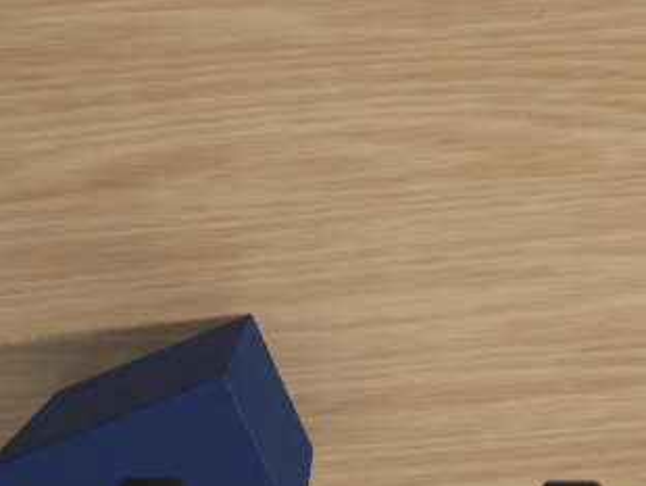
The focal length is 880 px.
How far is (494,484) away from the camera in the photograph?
0.266 m

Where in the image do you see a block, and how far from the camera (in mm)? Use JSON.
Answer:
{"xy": [169, 426], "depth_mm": 207}

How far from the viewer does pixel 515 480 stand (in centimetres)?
26.6

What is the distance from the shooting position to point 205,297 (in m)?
0.259

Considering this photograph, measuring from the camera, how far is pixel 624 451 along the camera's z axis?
263mm

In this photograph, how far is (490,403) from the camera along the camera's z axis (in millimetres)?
262

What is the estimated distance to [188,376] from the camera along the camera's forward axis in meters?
0.216
